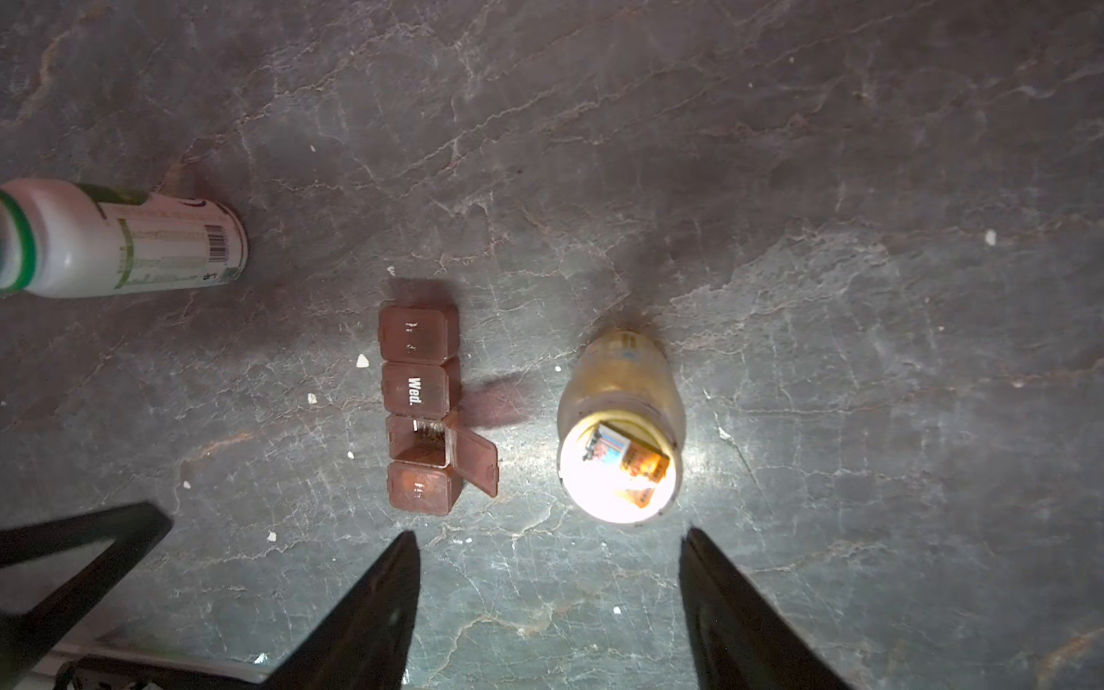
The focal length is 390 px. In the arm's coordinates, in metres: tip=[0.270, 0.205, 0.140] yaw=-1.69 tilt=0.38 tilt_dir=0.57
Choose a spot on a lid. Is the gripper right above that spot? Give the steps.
Lid: at (473, 451)
Where the gripper would land: (567, 480)
Gap right in the picture ≈ -0.061 m
Gap up in the picture ≈ -0.026 m (measured in the arm's xy plane; from this camera angle, the point appears above the landing spot)
Picture right, in the arm's axes = (cos(yaw), sin(yaw)) = (cos(-1.69), sin(-1.69)) = (-0.119, -0.993)
Picture up, in the arm's axes = (-sin(yaw), cos(yaw)) = (0.993, -0.119)
Move = gap right * picture right + gap up * picture up = -0.061 * (-0.119, -0.993) + (-0.026) * (0.993, -0.119) = (-0.019, 0.064) m
New position = tip + move = (0.270, 0.205) + (-0.019, 0.064) = (0.251, 0.269) m
Distance to move = sqrt((-0.019)^2 + 0.064^2) = 0.067 m
Lined up (within 0.02 m)? 0.067 >= 0.02, so no
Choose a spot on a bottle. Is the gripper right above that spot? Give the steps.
Bottle: at (89, 240)
Where the gripper would land: (567, 480)
Gap right in the picture ≈ -0.219 m
Gap up in the picture ≈ 0.076 m
Picture right, in the arm's axes = (cos(yaw), sin(yaw)) = (cos(-1.69), sin(-1.69)) = (-0.119, -0.993)
Picture up, in the arm's axes = (-sin(yaw), cos(yaw)) = (0.993, -0.119)
Move = gap right * picture right + gap up * picture up = -0.219 * (-0.119, -0.993) + 0.076 * (0.993, -0.119) = (0.102, 0.208) m
New position = tip + move = (0.270, 0.205) + (0.102, 0.208) = (0.372, 0.413) m
Distance to move = sqrt(0.102^2 + 0.208^2) = 0.232 m
Lined up (within 0.02 m)? 0.232 >= 0.02, so no
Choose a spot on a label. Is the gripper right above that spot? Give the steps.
Label: at (181, 238)
Where the gripper would land: (567, 480)
Gap right in the picture ≈ -0.219 m
Gap up in the picture ≈ 0.079 m
Picture right, in the arm's axes = (cos(yaw), sin(yaw)) = (cos(-1.69), sin(-1.69)) = (-0.119, -0.993)
Picture up, in the arm's axes = (-sin(yaw), cos(yaw)) = (0.993, -0.119)
Move = gap right * picture right + gap up * picture up = -0.219 * (-0.119, -0.993) + 0.079 * (0.993, -0.119) = (0.105, 0.208) m
New position = tip + move = (0.270, 0.205) + (0.105, 0.208) = (0.375, 0.413) m
Distance to move = sqrt(0.105^2 + 0.208^2) = 0.233 m
Lined up (within 0.02 m)? 0.233 >= 0.02, so no
